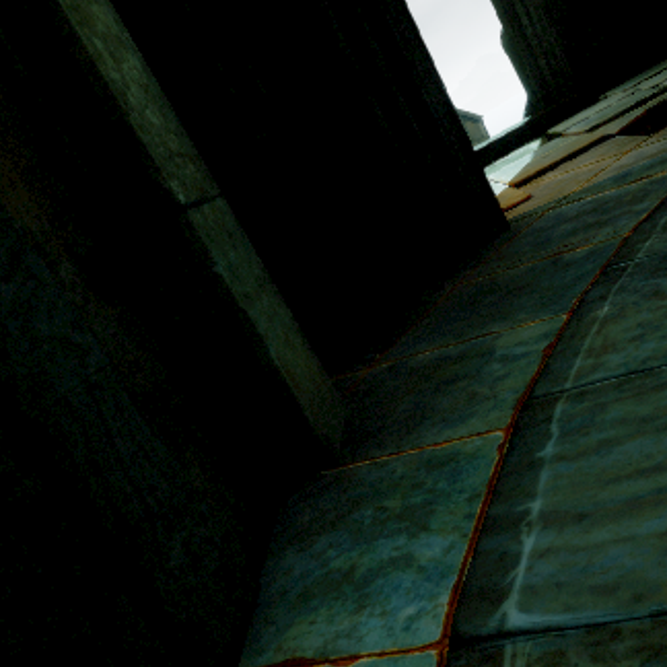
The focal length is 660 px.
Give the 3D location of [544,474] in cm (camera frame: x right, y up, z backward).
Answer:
(46, -31, -144)

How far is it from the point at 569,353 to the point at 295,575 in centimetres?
102

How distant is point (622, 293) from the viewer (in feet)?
7.10

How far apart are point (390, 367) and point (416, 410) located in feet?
1.95

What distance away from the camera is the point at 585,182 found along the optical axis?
4121 mm

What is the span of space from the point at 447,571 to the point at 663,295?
1180 mm

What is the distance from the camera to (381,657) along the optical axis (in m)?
1.16

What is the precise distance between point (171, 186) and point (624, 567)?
1.50 meters

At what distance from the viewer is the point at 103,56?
1.91m

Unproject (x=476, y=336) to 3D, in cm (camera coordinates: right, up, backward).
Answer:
(55, -2, -252)

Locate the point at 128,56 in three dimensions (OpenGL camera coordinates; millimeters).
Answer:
(-643, 860, -2129)

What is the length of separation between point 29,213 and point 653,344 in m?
1.57

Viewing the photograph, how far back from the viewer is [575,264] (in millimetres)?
2710

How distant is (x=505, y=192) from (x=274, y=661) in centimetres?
452

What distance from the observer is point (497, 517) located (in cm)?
138

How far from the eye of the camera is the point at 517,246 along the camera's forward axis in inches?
139

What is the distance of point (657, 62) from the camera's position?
8.00 m

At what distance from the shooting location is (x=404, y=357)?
2.76m
